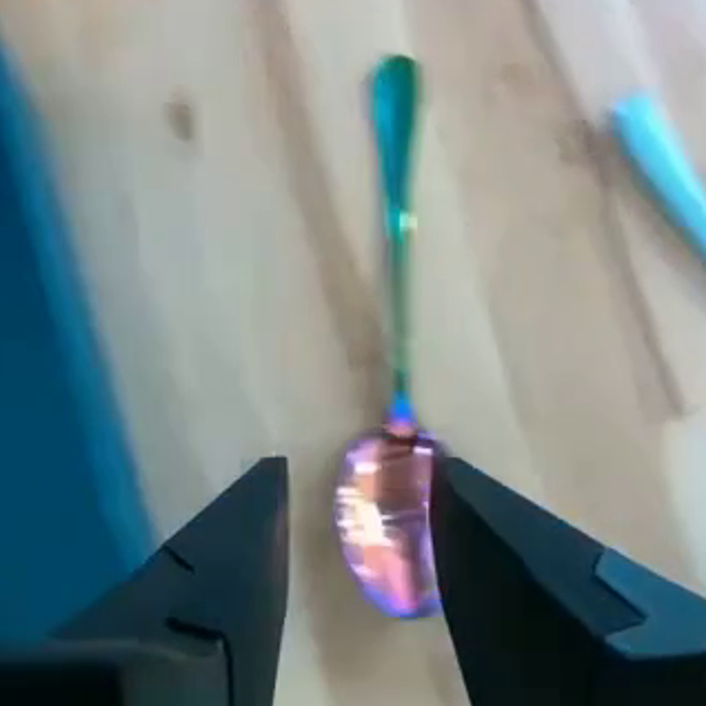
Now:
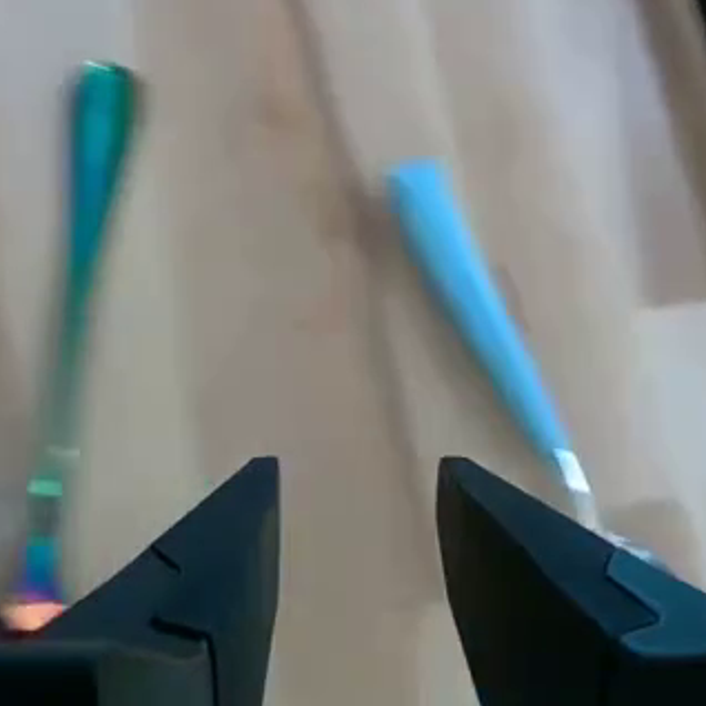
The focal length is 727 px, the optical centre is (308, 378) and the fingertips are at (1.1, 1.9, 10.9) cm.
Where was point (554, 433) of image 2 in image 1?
out of view
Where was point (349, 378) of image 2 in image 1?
[592, 265]
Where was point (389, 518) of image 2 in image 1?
[632, 363]
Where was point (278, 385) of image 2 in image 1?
[541, 275]
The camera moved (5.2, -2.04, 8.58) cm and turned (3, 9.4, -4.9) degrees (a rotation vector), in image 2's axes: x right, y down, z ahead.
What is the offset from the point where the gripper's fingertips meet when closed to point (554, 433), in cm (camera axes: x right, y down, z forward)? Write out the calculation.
Match in image 1: out of view, so can't triangulate
Estimated depth: about 20.3 cm
Right of the camera = (x - centre x) * depth / focal length = (554 - 308) * 20.3 / 727 = 6.9 cm
Down from the camera = (y - centre y) * depth / focal length = (433 - 378) * 20.3 / 727 = 1.5 cm
Offset = (right, down, depth) - fingertips = (6.9, 1.5, 20.3) - (1.1, 1.9, 10.9) = (5.8, -0.4, 9.4) cm
Would closing now pinch that exact spot? no
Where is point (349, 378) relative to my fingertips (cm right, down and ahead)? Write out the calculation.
Match in image 1: (592, 265)
Lens distortion: small
Without the rotation = (592, 265) rotated by (-3, -9.4, 4.9) degrees = (467, 327)
Parallax in x = 467 - 349 = 118 px
Pixels from centre = 467 - 308 = 159 px
Depth = (focal length * move right - pixels from centre * move ahead) / parallax = (727 * 5.2 - 159 * 8.58) / 118 = (3780.4 - 1364.22) / 118 = 2416.18 / 118 = 20.5 cm
Right of the camera = (x - centre x) * depth / focal length = (349 - 308) * 20.5 / 727 = 1.2 cm
Down from the camera = (y - centre y) * depth / focal length = (378 - 378) * 20.5 / 727 = 0.0 cm
Offset = (right, down, depth) - fingertips = (1.2, 0.0, 20.5) - (1.1, 1.9, 10.9) = (0.1, -1.9, 9.6) cm
Would closing now pinch that exact spot? no
